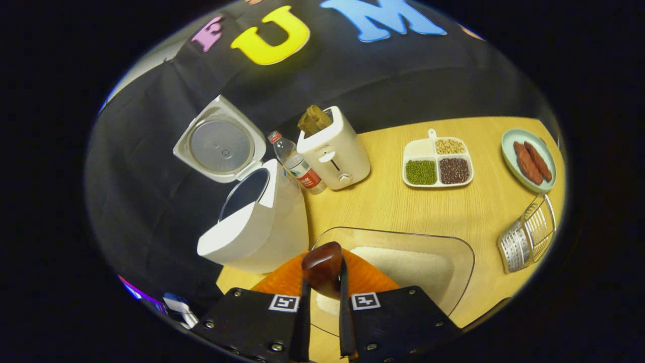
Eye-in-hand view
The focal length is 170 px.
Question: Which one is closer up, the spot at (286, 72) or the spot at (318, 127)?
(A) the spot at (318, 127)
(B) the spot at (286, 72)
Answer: (A) the spot at (318, 127)

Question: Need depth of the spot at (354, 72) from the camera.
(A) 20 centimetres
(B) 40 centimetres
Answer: (B) 40 centimetres

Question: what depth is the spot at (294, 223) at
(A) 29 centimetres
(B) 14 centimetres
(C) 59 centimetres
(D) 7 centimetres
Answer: (A) 29 centimetres

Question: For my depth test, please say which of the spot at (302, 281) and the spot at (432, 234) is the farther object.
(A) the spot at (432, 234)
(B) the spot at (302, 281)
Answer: (A) the spot at (432, 234)

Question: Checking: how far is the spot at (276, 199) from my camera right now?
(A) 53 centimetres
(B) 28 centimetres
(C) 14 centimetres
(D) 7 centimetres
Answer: (B) 28 centimetres

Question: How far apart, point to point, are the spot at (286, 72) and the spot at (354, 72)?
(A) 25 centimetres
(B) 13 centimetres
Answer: (A) 25 centimetres

